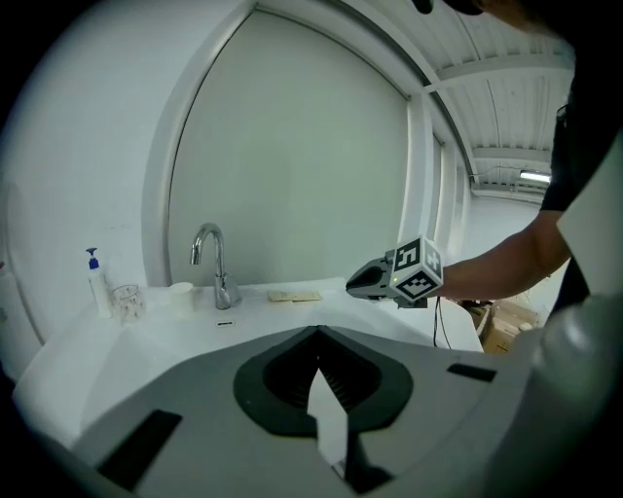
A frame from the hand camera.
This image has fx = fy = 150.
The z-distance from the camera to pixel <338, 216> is 81.8 cm.
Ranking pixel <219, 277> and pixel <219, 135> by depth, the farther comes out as pixel <219, 135>.
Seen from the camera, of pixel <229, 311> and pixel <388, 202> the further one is pixel <388, 202>.
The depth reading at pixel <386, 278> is 26.9 cm.
